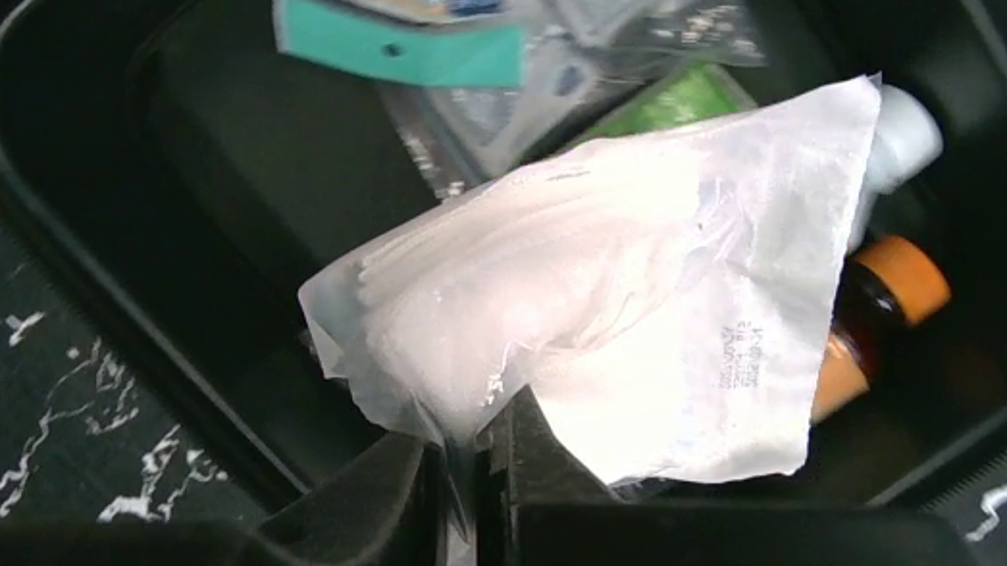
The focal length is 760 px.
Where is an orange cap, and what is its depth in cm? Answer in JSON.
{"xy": [894, 258], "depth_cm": 24.9}
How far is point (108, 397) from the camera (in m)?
0.287
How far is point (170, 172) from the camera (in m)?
0.257
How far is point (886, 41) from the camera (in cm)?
22.6
